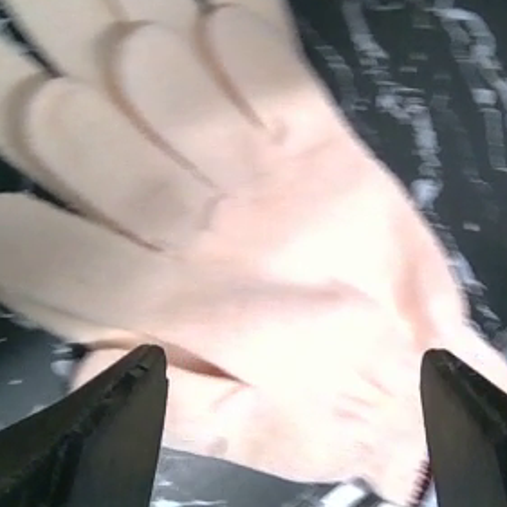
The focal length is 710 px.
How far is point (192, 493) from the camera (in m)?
0.253
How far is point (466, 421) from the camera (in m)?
0.107
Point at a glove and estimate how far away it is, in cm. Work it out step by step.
Pixel: (231, 233)
Edge pixels: (33, 320), (349, 130)
Size in pixels = √((349 - 33)² + (320 - 130)²) = 369 px
Actual size ≈ 12.7 cm
Depth = focal length × actual size / size in pixels = 710 × 12.7 / 369 = 24.4 cm
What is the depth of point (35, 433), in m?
0.095
